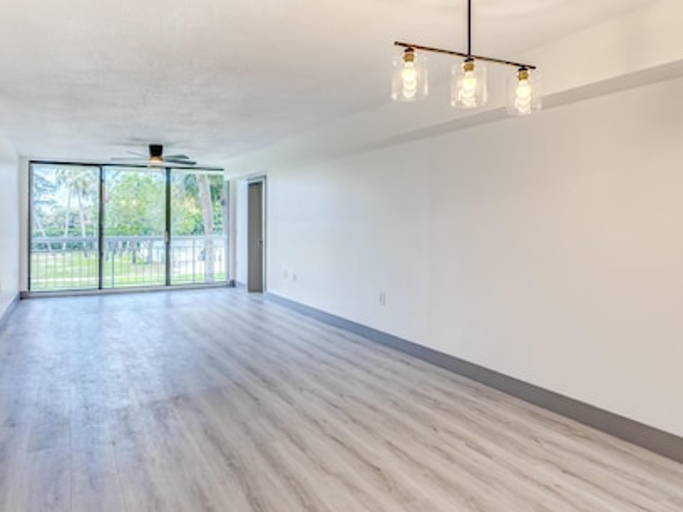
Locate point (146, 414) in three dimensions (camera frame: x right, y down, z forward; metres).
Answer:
(-1.33, 1.07, 3.37)

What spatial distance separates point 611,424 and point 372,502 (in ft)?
5.76

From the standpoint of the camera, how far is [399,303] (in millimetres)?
5172

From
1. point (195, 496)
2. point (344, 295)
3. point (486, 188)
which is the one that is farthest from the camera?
point (344, 295)

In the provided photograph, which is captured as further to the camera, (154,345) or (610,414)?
(154,345)

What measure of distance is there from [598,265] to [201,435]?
2.71m

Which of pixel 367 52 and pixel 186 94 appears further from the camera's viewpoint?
pixel 186 94

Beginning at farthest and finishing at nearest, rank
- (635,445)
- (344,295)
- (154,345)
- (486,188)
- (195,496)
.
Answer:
1. (344,295)
2. (154,345)
3. (486,188)
4. (635,445)
5. (195,496)

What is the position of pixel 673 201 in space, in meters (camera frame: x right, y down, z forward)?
(1.83, -0.31, 3.01)

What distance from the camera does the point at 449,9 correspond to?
8.73 feet

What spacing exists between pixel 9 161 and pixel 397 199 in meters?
5.24

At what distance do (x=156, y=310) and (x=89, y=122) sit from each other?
292 centimetres

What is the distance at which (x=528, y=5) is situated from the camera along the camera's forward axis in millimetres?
2661

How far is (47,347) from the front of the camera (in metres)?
5.01

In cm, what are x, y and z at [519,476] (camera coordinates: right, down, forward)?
(90, 112, 277)

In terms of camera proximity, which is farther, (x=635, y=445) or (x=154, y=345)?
(x=154, y=345)

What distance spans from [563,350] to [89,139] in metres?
5.92

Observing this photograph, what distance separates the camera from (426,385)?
4167 millimetres

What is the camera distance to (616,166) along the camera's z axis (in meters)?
3.26

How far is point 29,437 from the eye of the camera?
2937 mm

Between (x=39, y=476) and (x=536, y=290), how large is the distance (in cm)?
333

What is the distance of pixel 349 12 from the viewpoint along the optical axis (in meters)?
2.64

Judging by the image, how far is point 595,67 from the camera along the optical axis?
2973 mm
